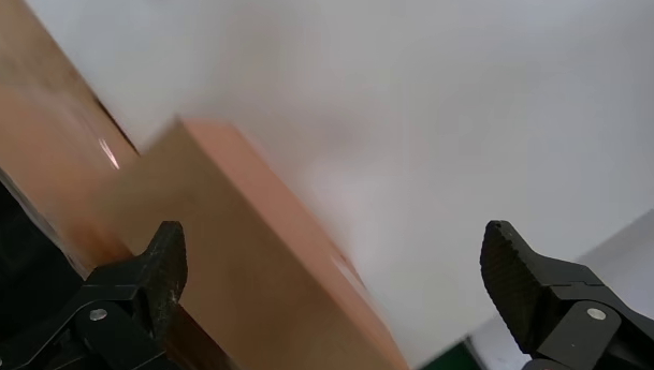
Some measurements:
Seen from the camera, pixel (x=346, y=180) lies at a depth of 17.8 inches.
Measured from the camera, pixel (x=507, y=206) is 19.2 inches away.
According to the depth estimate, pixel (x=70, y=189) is 9.7 inches from the camera.
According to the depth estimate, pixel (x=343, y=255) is 18.3 inches from the camera.
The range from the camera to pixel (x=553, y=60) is 18.3 inches.
